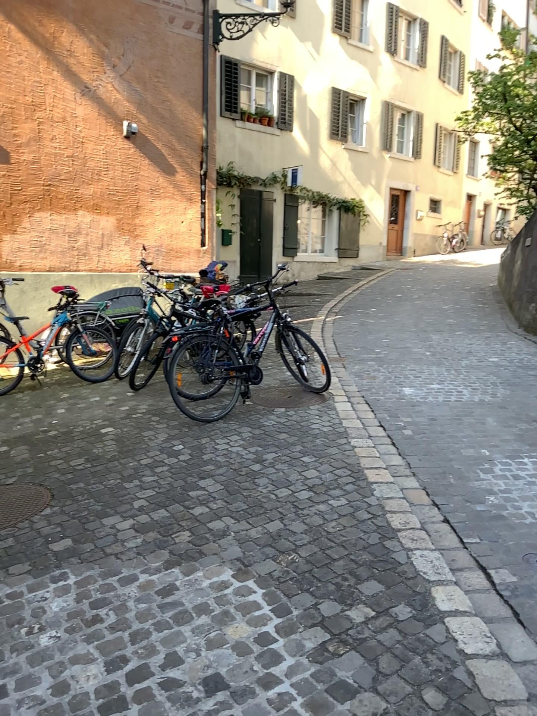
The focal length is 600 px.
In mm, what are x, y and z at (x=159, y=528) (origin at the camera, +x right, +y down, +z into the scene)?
(-560, 878, 3043)

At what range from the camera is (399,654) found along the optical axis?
2.04 m

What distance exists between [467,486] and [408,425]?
1.12 metres

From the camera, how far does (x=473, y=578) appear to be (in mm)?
2516

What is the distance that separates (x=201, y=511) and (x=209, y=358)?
6.05ft

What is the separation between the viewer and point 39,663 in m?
2.13

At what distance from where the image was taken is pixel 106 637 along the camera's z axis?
2227 millimetres

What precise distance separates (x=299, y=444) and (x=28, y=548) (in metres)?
1.87

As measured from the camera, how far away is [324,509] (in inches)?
124

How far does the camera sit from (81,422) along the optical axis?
16.0 ft

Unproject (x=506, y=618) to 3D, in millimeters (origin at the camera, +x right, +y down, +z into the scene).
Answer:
(898, 995, 2271)

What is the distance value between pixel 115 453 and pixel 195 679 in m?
2.37

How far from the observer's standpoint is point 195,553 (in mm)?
2775

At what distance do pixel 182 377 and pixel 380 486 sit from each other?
6.46 ft

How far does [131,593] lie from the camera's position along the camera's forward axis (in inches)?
98.3

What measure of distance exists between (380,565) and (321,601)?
366mm

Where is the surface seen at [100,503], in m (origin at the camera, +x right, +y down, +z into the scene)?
(-0.96, 0.83, 3.39)

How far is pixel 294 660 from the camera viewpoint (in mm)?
2053
